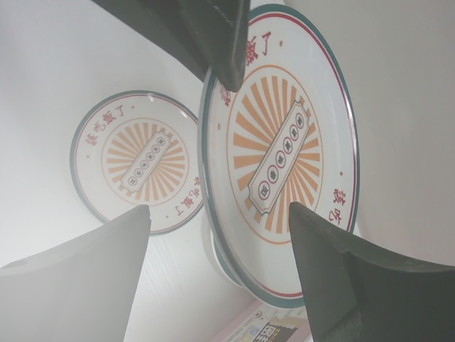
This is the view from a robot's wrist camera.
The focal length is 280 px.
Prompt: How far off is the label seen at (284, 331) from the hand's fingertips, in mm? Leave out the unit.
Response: 255

